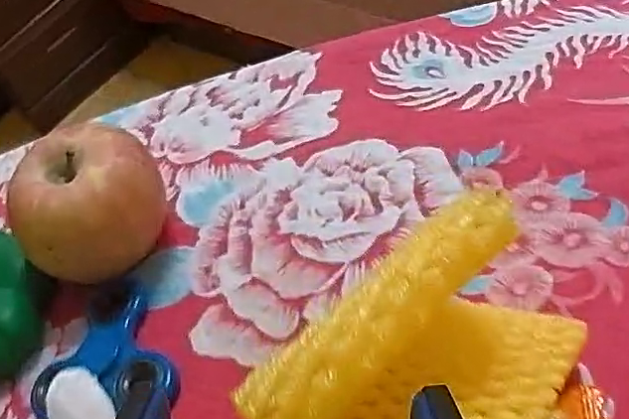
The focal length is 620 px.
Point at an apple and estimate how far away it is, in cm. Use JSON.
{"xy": [85, 195], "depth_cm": 23.0}
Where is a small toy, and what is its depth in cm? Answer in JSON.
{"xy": [118, 307], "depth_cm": 24.9}
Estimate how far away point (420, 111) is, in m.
0.266
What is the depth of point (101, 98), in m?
1.579
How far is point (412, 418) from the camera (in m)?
0.109
